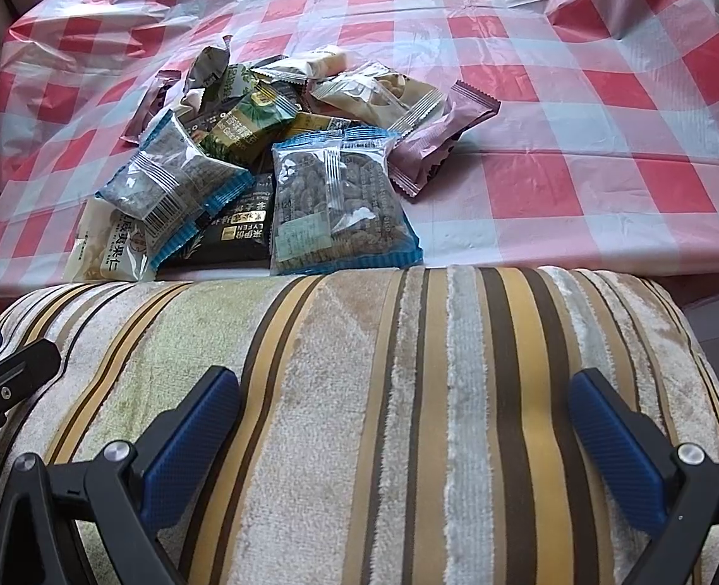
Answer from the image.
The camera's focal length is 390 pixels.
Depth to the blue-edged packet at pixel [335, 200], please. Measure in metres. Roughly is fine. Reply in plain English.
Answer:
The camera's distance to the blue-edged packet at pixel [335, 200] comes out to 0.20 m.
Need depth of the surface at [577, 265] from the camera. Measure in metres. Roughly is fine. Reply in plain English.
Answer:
In this image, the depth of the surface at [577, 265] is roughly 0.18 m.
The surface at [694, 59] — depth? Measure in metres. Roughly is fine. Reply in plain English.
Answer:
The camera depth at the surface at [694, 59] is 0.20 m.
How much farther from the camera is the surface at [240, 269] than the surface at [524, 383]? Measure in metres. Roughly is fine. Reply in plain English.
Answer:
Along the optical axis, the surface at [240, 269] is offset behind the surface at [524, 383] by 0.11 m.
